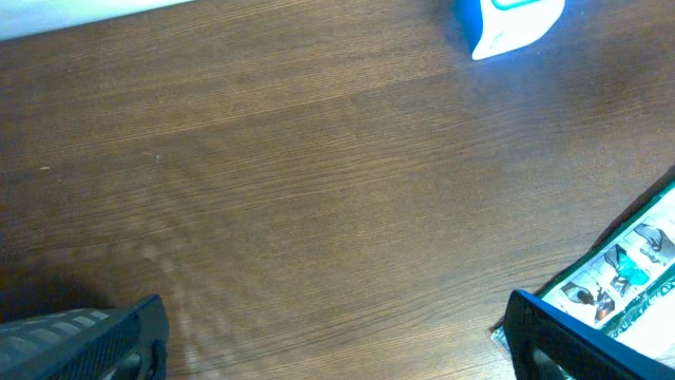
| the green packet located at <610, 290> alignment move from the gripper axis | right: 31cm and down: 20cm |
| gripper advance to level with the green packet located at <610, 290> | 23cm |
